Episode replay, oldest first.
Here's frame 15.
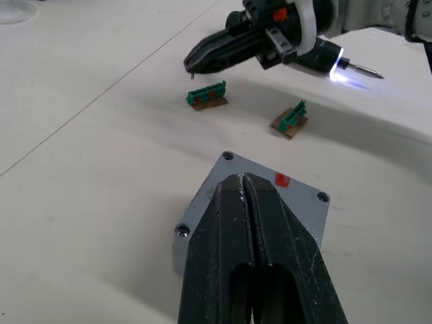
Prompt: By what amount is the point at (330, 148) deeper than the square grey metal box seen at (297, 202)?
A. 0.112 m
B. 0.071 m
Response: A

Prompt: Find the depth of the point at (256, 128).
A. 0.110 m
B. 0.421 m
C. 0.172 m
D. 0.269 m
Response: D

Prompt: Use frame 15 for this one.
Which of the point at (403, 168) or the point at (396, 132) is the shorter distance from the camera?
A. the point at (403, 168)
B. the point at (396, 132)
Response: A

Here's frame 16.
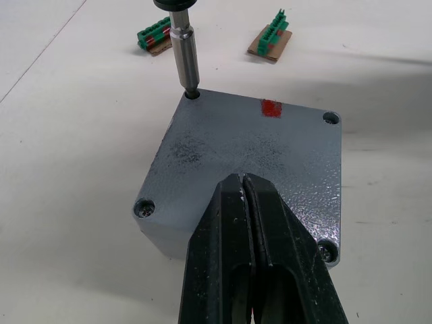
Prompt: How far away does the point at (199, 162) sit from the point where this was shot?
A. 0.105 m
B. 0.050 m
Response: A

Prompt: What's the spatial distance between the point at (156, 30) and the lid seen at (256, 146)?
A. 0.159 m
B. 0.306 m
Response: A

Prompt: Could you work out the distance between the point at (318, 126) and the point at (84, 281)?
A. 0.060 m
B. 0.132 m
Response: B

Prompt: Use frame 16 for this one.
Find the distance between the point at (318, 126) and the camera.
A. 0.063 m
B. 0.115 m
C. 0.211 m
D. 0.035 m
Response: B

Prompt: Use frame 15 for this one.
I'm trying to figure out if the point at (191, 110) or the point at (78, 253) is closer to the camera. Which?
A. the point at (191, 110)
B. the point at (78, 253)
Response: B

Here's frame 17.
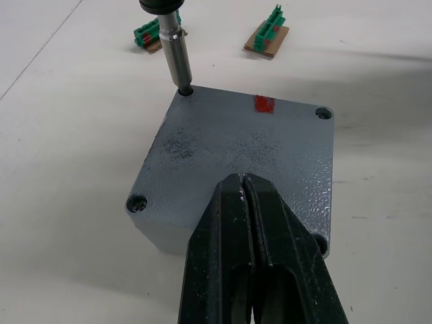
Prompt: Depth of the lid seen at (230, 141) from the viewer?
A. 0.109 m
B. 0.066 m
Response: A

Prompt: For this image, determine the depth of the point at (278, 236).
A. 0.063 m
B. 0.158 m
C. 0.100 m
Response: A

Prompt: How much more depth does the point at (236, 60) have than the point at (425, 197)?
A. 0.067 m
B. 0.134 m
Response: A

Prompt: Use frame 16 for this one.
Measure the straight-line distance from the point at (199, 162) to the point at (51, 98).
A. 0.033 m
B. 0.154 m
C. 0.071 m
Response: B

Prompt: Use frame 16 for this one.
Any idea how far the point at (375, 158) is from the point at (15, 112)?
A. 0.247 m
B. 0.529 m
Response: A

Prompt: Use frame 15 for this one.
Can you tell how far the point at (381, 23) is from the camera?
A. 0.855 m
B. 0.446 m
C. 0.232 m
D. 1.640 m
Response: C

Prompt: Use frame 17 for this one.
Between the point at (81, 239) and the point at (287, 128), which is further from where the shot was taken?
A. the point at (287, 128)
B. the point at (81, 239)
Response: B

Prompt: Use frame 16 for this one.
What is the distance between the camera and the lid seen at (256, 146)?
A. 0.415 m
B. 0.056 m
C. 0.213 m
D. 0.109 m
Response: D

